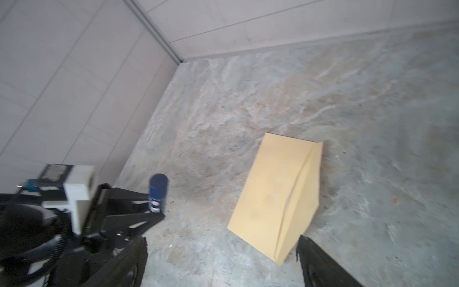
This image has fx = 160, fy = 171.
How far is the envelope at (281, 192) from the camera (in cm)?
29.7
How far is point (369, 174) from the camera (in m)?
0.259
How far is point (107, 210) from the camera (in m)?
0.240
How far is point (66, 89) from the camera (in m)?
0.553
